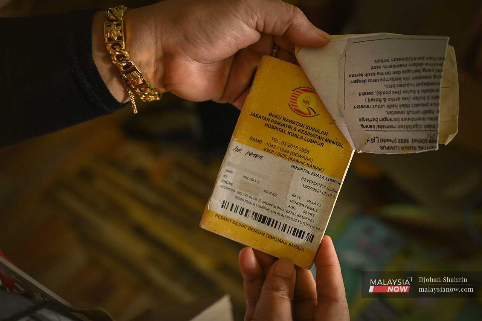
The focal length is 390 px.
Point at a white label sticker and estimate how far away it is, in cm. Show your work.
Location: (275, 195)
Endpoints: (220, 173), (328, 216)
Size in the image = √((328 - 220)² + (216 - 173)²) = 116 px
Physical size ≈ 7.8 cm
Depth = focal length · physical size / size in the image = 390 · 7.8 / 116 = 26.2 cm
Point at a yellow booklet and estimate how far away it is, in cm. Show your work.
Location: (280, 167)
Endpoints: (268, 252), (294, 64)
Size in the image = √((294 - 268)² + (252 - 64)²) = 190 px
Physical size ≈ 12.7 cm
Depth = focal length · physical size / size in the image = 390 · 12.7 / 190 = 26.1 cm
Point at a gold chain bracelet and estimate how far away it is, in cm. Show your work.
Location: (125, 58)
Endpoints: (107, 9), (142, 100)
Size in the image = √((142 - 107)² + (100 - 9)²) = 97 px
Physical size ≈ 7.1 cm
Depth = focal length · physical size / size in the image = 390 · 7.1 / 97 = 28.5 cm
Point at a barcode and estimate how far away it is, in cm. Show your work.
Location: (268, 221)
Endpoints: (221, 204), (313, 238)
Size in the image = √((313 - 221)² + (238 - 204)²) = 98 px
Physical size ≈ 6.5 cm
Depth = focal length · physical size / size in the image = 390 · 6.5 / 98 = 25.9 cm
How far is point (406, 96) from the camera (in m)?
0.23
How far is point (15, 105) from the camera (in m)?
0.28
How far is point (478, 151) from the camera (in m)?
0.41
